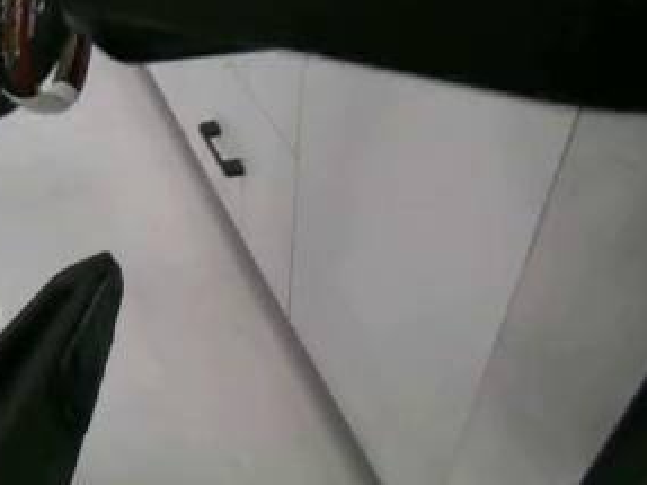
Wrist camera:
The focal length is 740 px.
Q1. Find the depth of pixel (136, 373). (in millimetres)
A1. 853 mm

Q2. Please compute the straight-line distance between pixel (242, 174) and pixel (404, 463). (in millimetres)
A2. 421 mm

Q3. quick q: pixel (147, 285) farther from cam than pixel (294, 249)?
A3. yes

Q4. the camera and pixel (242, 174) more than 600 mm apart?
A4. yes

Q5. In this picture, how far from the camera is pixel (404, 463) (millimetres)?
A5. 617 mm

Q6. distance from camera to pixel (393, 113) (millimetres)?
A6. 492 mm

